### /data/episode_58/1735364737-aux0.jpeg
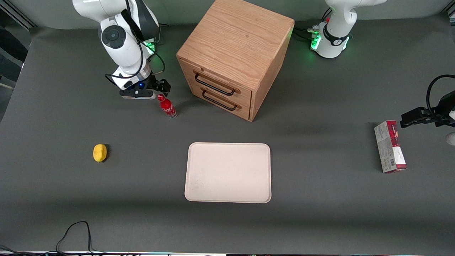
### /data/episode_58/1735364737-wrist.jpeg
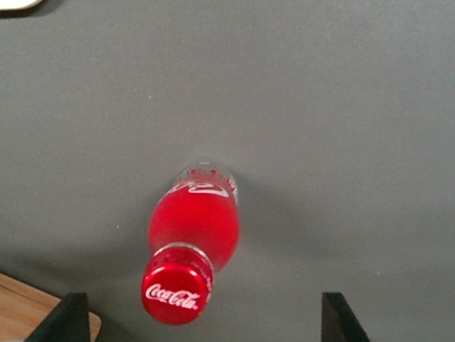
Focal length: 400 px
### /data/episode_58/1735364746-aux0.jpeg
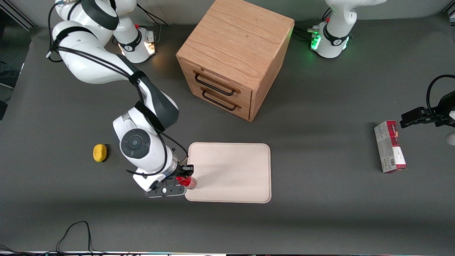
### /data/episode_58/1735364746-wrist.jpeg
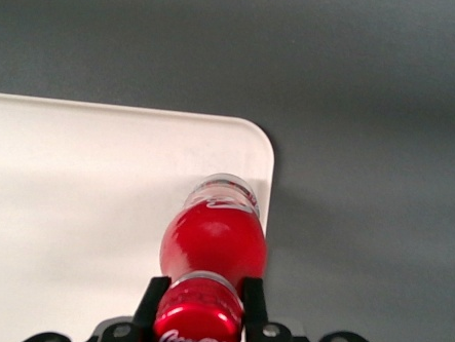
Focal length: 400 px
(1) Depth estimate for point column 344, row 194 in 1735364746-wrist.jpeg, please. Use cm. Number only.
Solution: 33.0
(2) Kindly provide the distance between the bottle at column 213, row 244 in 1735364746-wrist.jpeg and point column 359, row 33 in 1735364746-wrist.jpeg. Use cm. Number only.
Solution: 23.2
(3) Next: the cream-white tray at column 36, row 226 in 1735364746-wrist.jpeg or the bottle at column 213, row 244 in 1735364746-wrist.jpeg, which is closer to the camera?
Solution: bottle
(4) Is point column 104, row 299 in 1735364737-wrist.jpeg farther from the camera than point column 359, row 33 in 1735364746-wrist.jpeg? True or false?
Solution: true
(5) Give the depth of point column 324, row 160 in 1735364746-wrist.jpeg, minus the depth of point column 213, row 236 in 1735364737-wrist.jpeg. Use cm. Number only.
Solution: 12.3
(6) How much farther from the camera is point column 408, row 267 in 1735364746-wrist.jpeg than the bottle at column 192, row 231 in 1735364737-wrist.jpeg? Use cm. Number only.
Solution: 13.5
